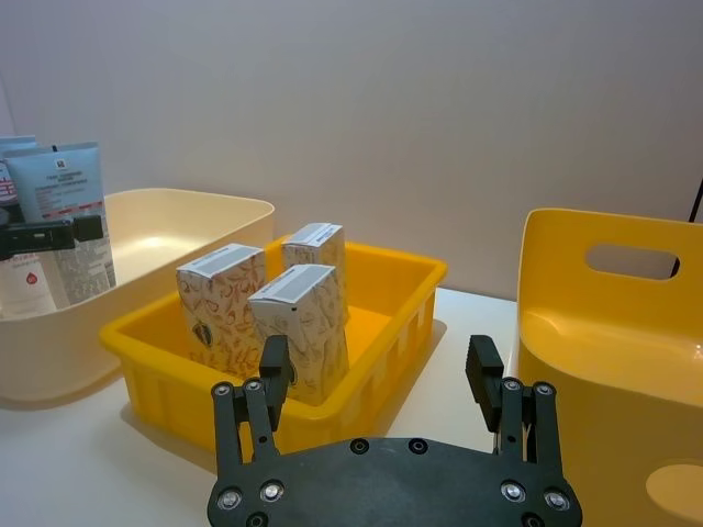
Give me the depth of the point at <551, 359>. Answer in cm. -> 40.0 cm
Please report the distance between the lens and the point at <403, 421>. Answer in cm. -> 32.1 cm
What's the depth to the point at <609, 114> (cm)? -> 40.1 cm
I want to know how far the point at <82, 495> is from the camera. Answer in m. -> 0.254 m
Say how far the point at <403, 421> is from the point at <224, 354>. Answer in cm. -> 14.2 cm
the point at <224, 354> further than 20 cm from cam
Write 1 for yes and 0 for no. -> 1
